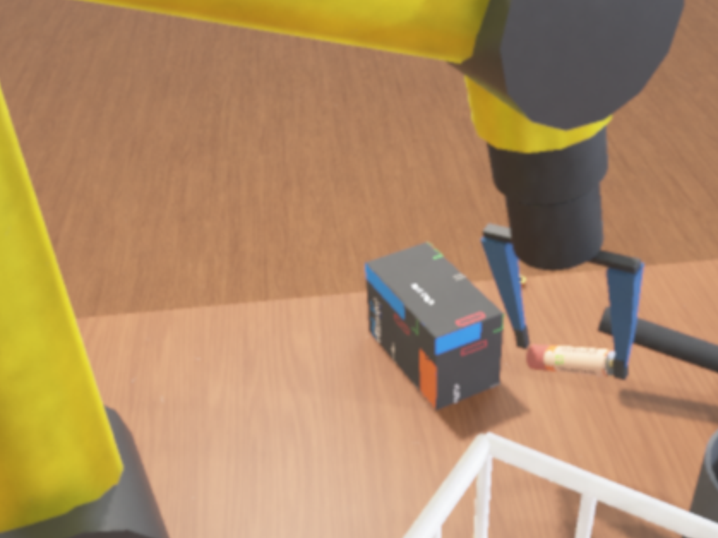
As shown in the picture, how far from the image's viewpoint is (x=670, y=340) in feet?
2.325

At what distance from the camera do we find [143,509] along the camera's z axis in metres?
0.482

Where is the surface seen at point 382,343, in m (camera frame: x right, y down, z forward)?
(0.022, 0.068, 0.809)

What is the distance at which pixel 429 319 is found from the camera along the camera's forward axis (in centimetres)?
71.8

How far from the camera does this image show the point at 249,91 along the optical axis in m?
2.810

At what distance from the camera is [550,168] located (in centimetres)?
48.6

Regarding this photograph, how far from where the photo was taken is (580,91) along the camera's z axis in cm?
43.2

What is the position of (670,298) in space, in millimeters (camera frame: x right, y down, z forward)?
(300, 29, 853)

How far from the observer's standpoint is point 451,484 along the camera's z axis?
40.1 cm

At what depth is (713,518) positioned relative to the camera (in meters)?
0.530

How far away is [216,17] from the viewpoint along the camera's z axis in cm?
37.9
